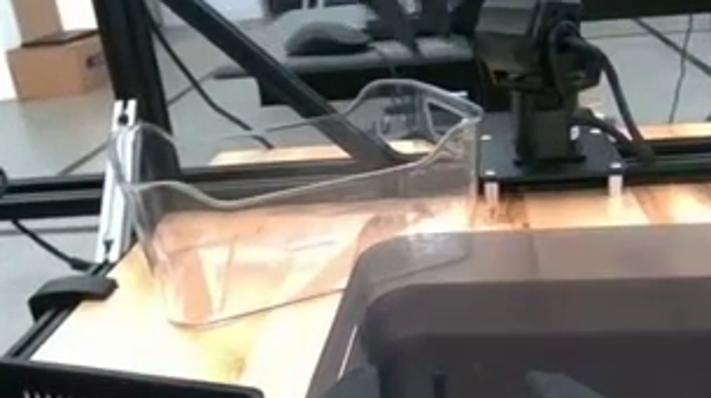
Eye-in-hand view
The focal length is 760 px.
Query: If you measured from the camera, would point x=192, y=101 or point x=395, y=192 be closer?
Result: Point x=395, y=192
Query: I'd like the distance from the camera to point x=574, y=143. Use mm. Roughly is fine.
Result: 674 mm
Query: From the camera, how far is point x=320, y=250? Use mm. Roughly is fine.
Result: 586 mm
Query: Which sits further from the lens, point x=642, y=12 or point x=660, y=164?
Result: Point x=642, y=12
Query: Compute the depth of point x=502, y=66 in camera coordinates. Use mm. Roughly is fine.
Result: 652 mm
Query: Now find how far point x=660, y=164 is from point x=502, y=66. Use mm. Roughly is fine.
Result: 159 mm
Query: So how far is point x=395, y=192 from point x=574, y=143? Use mm. Roughly is fine.
Result: 190 mm
